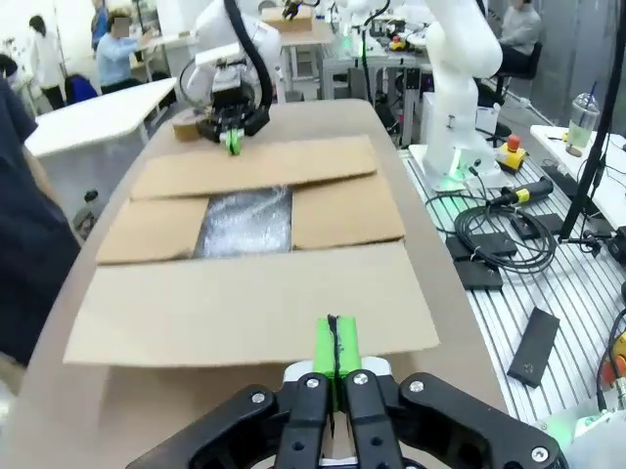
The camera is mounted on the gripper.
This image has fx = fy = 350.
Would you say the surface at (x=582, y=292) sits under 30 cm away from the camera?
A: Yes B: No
B
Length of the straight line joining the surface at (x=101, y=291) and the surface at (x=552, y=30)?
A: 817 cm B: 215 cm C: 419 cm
C
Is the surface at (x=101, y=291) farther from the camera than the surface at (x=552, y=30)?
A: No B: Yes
A
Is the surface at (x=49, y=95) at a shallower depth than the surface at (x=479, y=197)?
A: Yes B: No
B
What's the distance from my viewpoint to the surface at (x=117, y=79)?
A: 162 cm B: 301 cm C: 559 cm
B
